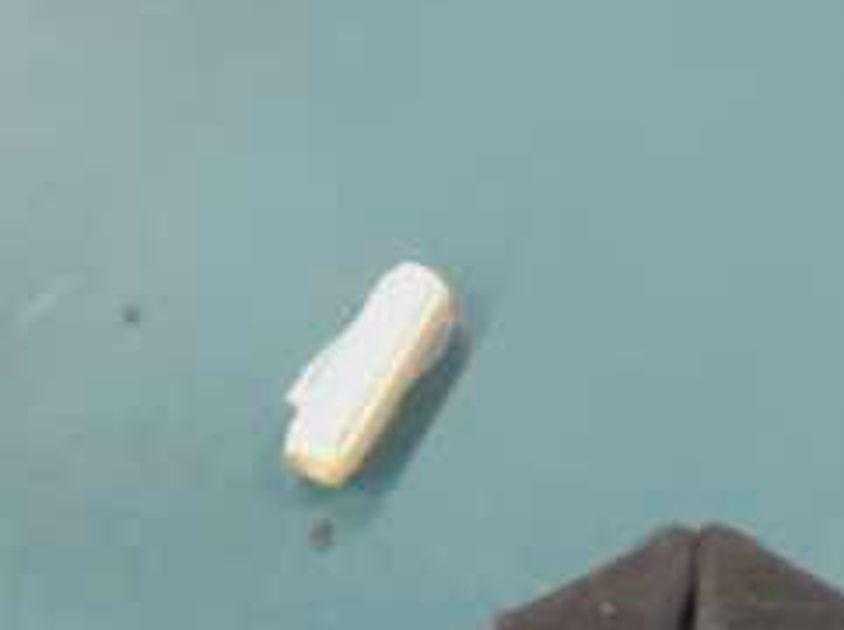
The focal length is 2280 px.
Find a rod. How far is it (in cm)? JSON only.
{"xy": [369, 372], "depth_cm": 22.3}
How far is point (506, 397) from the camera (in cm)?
23.1
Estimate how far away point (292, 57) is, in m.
0.241
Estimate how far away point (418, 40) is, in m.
0.246
